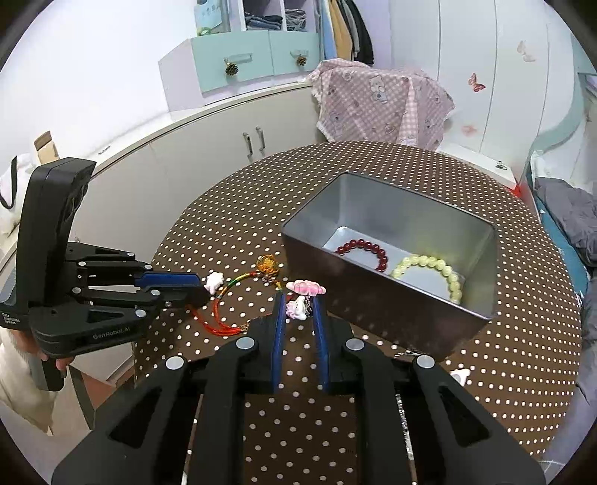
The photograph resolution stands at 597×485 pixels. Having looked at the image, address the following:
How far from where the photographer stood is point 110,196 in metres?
0.487

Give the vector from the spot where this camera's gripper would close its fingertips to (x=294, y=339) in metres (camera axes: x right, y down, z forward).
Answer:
(-0.003, 0.035, 0.032)

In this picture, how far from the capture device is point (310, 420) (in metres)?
0.115

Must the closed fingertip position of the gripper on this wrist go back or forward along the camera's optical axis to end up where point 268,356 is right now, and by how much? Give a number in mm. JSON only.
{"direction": "back", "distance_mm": 56}

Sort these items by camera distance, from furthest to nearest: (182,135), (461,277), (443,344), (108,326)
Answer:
(182,135), (461,277), (443,344), (108,326)

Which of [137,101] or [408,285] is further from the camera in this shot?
[137,101]

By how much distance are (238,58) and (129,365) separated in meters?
1.318

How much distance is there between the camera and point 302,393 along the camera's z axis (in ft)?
0.427

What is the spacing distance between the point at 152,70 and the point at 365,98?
40.36 inches

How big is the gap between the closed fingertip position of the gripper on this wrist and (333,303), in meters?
0.043

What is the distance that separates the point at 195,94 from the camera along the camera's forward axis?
67.8cm

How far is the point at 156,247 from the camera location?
26.62 inches

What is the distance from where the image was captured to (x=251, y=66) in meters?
0.730

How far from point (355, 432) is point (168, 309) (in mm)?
185

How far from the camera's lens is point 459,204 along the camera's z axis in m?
0.256

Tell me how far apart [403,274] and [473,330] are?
0.320 feet

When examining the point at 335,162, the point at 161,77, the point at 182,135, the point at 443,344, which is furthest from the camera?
the point at 161,77

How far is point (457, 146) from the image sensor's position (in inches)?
47.19

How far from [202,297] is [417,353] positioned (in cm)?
17.7

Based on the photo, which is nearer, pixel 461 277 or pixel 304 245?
pixel 304 245

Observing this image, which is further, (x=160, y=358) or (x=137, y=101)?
(x=137, y=101)

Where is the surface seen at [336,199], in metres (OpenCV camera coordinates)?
(0.035, -0.040, 0.203)

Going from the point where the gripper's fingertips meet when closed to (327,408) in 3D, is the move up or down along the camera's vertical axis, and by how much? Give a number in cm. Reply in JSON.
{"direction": "down", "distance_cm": 7.1}

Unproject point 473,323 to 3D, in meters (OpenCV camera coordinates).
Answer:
(0.094, 0.043, 0.090)

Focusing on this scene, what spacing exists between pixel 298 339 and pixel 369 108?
1.035 meters

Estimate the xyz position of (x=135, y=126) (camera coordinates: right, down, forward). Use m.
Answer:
(-0.779, -0.561, 0.797)

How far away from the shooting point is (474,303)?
120 millimetres
